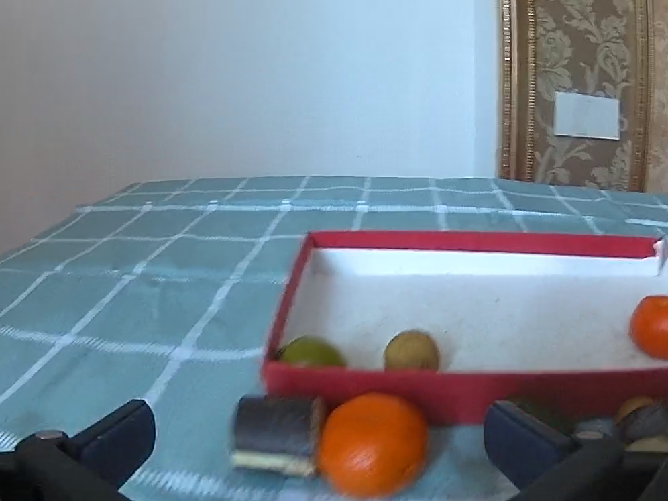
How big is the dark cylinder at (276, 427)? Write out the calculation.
True span ≈ 3.0 cm
Edges: (272, 472), (279, 398)
Span in pixels = √((279 - 272)² + (472 - 398)²) = 74 px
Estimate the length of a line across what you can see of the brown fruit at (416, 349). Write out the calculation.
True span ≈ 2.8 cm
Edges: (384, 349), (439, 350)
Span in pixels = √((439 - 384)² + (350 - 349)²) = 55 px
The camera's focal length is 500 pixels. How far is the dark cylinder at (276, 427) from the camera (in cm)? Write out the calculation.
Distance = focal length · true span / span in pixels = 500 · 3.0 / 74 = 20.3 cm
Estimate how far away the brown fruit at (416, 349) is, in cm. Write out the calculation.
Distance = focal length · true span / span in pixels = 500 · 2.8 / 55 = 25.5 cm
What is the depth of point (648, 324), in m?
0.253
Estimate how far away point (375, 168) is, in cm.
93.1
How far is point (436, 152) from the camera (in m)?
0.933
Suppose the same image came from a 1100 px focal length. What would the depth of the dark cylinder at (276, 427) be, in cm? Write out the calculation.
Distance = focal length · true span / span in pixels = 1100 · 3.0 / 74 = 44.6 cm
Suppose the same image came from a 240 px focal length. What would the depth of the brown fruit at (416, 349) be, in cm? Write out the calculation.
Distance = focal length · true span / span in pixels = 240 · 2.8 / 55 = 12.2 cm
